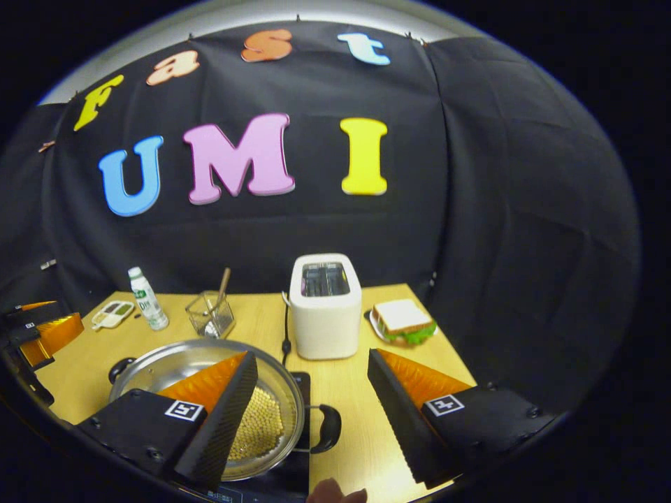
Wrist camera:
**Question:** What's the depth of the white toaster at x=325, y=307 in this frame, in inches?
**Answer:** 14.2 inches

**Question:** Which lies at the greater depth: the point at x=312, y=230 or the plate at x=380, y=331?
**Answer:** the point at x=312, y=230

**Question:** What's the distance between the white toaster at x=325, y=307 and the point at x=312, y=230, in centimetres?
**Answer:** 45.9 centimetres

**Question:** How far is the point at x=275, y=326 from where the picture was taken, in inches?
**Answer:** 20.9 inches

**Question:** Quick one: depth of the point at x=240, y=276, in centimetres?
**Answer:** 78.3 centimetres

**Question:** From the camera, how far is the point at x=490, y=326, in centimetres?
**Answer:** 71.0 centimetres

